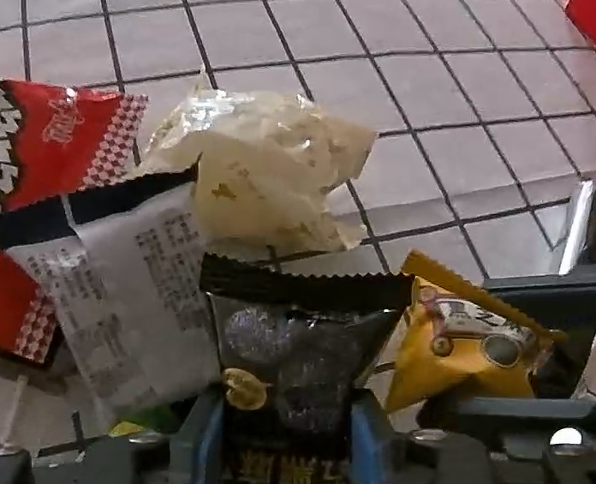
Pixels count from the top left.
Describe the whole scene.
Several snack-style packets lie on a pale surface marked with dark grid lines. A black packet is at the gripper's jaws at the bottom, with a white packet and red packaging to its left and a yellow packet with a vehicle picture to its right. A crumpled, translucent cream wrapper sits behind them.
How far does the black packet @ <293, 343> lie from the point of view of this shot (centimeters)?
14.7 centimetres from the camera.
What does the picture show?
A gripper is at a black packet, with red, white, cream and yellow packets lying around it on a pale surface with a dark grid.
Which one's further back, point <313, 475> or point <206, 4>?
Looks like point <206, 4>.
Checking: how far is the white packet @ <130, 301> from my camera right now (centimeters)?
Close to 17.1 centimetres.
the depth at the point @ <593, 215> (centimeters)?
Close to 23.7 centimetres.
